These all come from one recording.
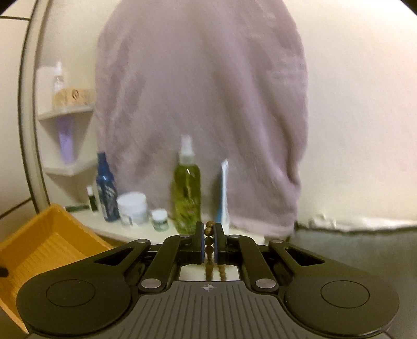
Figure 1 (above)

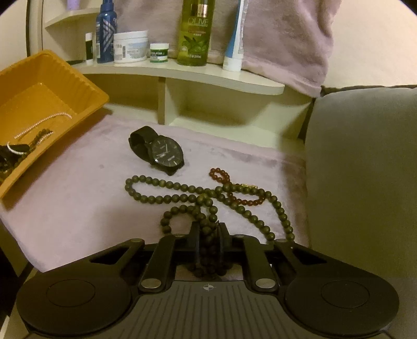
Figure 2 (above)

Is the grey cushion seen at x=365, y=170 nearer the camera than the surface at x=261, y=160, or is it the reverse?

the grey cushion seen at x=365, y=170

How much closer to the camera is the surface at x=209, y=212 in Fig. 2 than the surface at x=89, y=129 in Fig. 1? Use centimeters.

20.6 cm

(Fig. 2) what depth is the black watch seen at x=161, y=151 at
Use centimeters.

21.8 cm

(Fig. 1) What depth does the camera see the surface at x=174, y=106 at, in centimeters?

32.0 cm

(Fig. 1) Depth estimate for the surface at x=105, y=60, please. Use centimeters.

31.5 cm

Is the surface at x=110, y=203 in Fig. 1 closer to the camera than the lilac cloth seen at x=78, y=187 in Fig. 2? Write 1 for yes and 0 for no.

0

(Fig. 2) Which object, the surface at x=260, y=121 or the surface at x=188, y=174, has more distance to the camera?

the surface at x=260, y=121

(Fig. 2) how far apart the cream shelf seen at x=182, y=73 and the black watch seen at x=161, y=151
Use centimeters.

11.4 cm

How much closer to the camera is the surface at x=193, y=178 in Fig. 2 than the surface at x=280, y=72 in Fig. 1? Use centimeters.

4.8 cm

